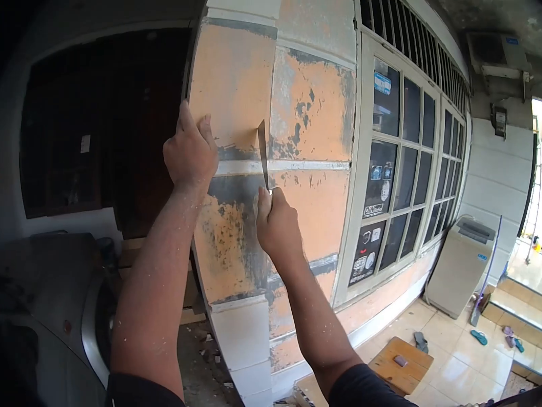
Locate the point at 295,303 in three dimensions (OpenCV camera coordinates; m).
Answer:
(0.039, 0.169, 0.320)

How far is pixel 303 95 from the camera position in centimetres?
47.3

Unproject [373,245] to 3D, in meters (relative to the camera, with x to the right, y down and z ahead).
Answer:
(0.458, 0.194, 0.847)

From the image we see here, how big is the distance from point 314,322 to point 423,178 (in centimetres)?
108.0

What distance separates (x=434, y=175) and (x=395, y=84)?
665mm

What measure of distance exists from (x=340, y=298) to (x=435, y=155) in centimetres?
99.6

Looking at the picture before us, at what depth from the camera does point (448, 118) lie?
94.7 centimetres

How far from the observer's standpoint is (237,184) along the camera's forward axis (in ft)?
1.312

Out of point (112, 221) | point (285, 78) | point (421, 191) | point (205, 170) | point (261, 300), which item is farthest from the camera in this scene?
point (112, 221)

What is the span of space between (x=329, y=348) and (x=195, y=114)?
0.477m

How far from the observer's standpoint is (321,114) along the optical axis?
1.686ft

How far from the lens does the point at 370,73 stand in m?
0.561

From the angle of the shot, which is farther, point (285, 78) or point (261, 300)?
point (261, 300)

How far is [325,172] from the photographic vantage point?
575 millimetres

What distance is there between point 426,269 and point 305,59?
6.374ft

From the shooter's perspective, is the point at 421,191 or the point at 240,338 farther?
the point at 421,191

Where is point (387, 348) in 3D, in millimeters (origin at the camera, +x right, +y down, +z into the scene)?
(560, 735, 731)

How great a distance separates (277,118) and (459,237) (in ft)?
5.844

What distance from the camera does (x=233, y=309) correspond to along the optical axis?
18.74 inches

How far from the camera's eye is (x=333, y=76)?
1.620 ft

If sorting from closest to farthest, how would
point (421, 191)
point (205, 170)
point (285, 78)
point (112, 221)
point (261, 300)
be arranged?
point (205, 170) < point (285, 78) < point (261, 300) < point (421, 191) < point (112, 221)

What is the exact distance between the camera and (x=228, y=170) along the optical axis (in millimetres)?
388
